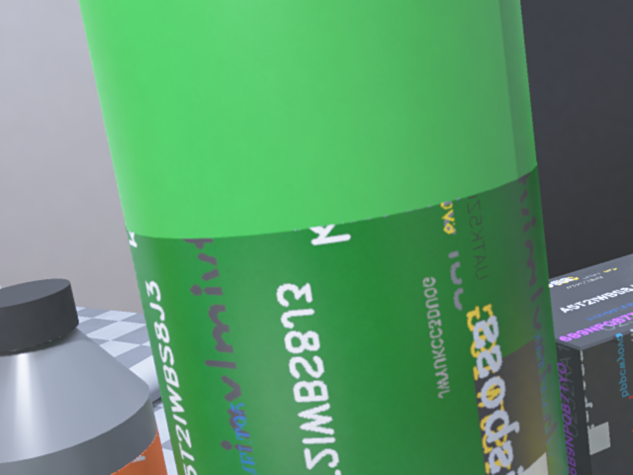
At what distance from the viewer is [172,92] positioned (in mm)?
133

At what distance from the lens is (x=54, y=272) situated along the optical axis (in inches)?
113.59

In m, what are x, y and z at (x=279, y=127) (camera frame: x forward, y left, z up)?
(0.128, 0.006, 0.018)

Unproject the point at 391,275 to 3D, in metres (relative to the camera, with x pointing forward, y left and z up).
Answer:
(0.134, -0.013, -0.006)

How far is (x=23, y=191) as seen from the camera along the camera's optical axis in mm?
2805

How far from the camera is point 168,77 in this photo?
0.133m

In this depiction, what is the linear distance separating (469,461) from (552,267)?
620 mm

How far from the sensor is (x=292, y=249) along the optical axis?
13.3 cm

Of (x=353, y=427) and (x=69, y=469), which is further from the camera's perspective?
(x=69, y=469)

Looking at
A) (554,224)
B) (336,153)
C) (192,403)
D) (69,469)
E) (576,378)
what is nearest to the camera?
(336,153)

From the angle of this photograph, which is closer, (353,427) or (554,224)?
(353,427)

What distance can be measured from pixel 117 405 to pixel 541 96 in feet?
1.825

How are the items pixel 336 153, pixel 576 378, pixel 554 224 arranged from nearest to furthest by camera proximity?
pixel 336 153
pixel 576 378
pixel 554 224

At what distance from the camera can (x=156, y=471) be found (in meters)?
0.247

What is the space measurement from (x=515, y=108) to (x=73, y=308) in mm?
153

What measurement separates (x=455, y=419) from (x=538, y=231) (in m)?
0.041

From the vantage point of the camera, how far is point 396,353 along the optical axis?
0.136 metres

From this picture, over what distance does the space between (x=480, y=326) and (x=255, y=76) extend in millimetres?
58

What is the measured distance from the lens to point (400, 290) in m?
0.134

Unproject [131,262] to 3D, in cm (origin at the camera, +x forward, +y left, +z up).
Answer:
(301.1, 69.9, -9.5)

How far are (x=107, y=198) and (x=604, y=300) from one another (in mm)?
2791

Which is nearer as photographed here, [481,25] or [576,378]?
[481,25]

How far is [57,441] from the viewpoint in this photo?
0.222m
